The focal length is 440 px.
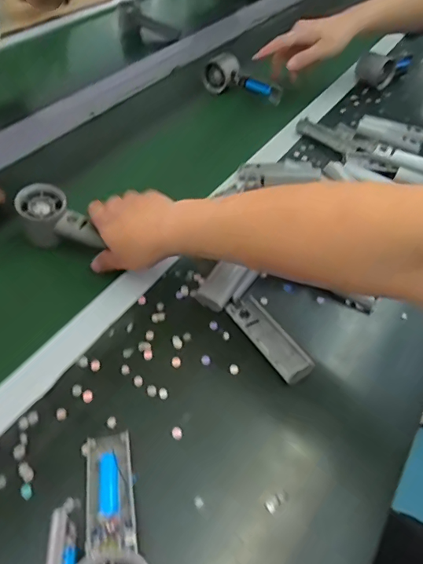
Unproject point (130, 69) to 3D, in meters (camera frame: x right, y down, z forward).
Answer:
(-0.265, -0.699, 1.461)

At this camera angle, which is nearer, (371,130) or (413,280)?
(413,280)

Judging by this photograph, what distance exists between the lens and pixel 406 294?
330 mm

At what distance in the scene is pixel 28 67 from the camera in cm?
137.1

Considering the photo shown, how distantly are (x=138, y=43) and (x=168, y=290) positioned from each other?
941 mm

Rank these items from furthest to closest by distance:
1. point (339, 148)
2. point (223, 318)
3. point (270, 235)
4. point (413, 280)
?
1. point (339, 148)
2. point (223, 318)
3. point (270, 235)
4. point (413, 280)

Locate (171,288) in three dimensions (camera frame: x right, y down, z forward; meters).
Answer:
(-0.046, 0.008, 0.504)

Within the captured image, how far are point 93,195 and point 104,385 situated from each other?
0.978m

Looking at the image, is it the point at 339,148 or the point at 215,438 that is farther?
the point at 339,148

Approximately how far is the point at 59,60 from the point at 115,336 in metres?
1.193

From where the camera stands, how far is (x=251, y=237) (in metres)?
0.381

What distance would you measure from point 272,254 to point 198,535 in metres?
0.226

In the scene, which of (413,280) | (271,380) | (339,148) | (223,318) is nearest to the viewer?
(413,280)

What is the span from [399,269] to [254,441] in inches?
7.22

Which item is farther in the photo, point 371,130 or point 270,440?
point 371,130

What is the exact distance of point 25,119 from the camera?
1.553 metres

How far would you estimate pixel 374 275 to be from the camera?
33.7cm

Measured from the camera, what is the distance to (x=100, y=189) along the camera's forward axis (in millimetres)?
1296

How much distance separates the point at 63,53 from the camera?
130.3cm

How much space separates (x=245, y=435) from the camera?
1.246ft

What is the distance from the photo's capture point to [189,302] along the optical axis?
48.6 cm

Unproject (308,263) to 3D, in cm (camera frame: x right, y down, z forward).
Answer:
(8.0, -1.5, 36.4)

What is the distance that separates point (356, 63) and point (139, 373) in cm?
78.5
